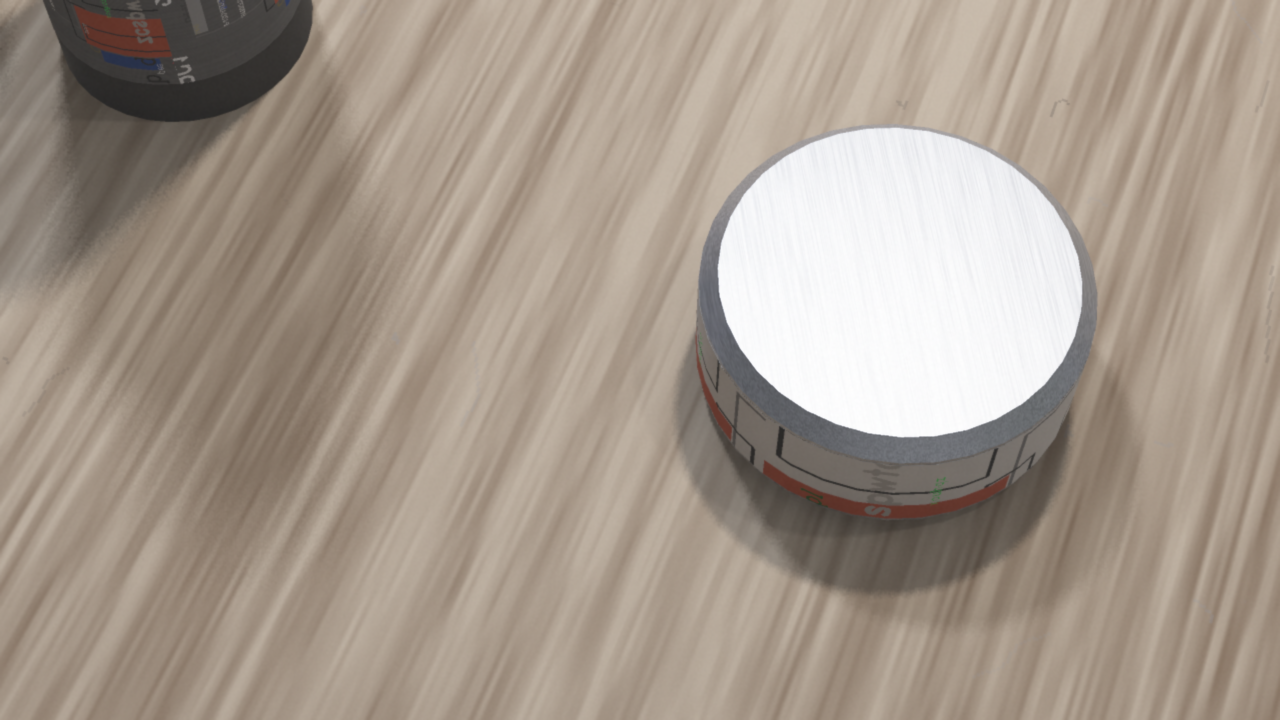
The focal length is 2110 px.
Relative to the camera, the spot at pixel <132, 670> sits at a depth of 44 cm.
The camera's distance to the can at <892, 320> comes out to 44 cm.
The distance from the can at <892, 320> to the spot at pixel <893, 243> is 2 cm.
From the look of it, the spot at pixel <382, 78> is 52 cm from the camera.
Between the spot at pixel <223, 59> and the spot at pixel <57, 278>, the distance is 6 cm.
